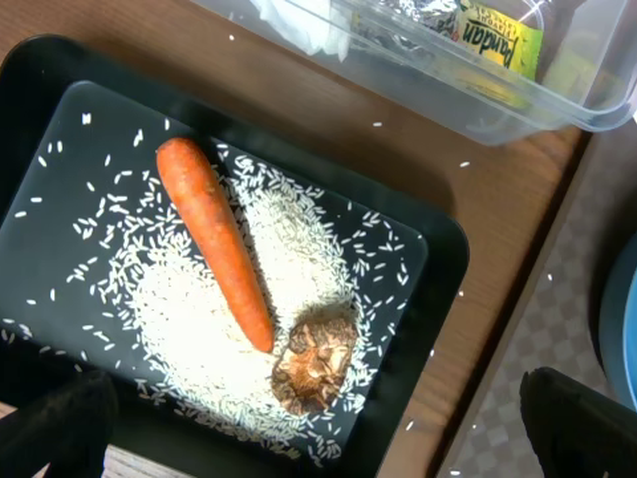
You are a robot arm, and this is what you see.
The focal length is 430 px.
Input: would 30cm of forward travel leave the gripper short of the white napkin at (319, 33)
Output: No.
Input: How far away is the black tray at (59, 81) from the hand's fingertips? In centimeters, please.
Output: About 26cm.
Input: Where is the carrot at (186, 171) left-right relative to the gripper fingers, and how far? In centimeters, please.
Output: Left 7cm.
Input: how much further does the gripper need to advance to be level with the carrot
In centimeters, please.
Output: About 16cm.
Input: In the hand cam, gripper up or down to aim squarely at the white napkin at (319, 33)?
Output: Up.
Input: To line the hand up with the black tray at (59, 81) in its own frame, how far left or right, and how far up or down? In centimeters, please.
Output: Left 16cm, then up 4cm.
